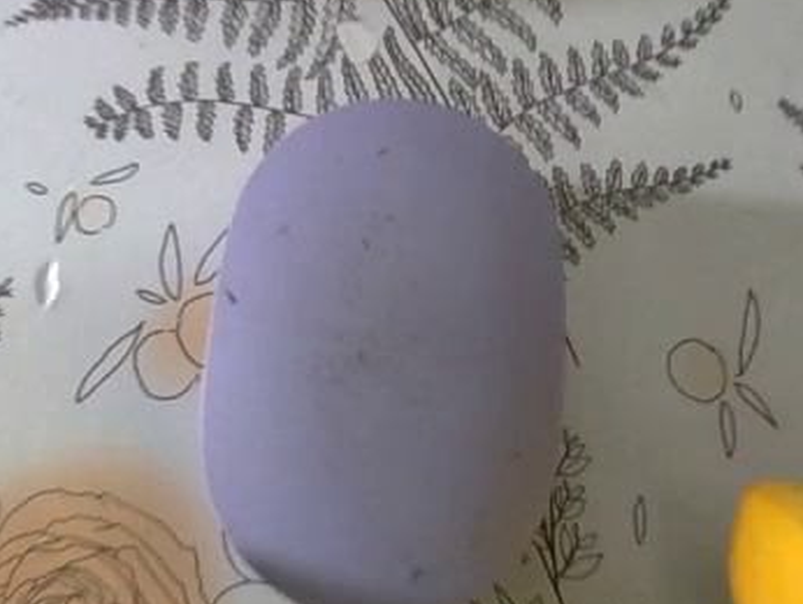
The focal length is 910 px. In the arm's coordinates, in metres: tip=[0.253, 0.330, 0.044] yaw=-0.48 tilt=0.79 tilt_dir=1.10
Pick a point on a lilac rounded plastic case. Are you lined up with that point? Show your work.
Lilac rounded plastic case: pixel (384, 351)
Going straight down, the gripper lands at: (343, 533)
Offset right in the image ≈ 0.006 m
Offset up in the image ≈ 0.018 m
Image right, in the arm's axes = (cos(yaw), sin(yaw)) = (cos(-0.48), sin(-0.48)) = (0.887, -0.462)
Image up, in the arm's axes = (-sin(yaw), cos(yaw)) = (0.462, 0.887)
Move = offset right * image right + offset up * image up = 0.006 * (0.887, -0.462) + 0.018 * (0.462, 0.887) = (0.014, 0.013) m
New position = tip + move = (0.253, 0.330) + (0.014, 0.013) = (0.267, 0.343) m
Length of the move = sqrt(0.014^2 + 0.013^2) = 0.019 m
Lined up (within 0.02 m)? 0.019 < 0.02, so yes
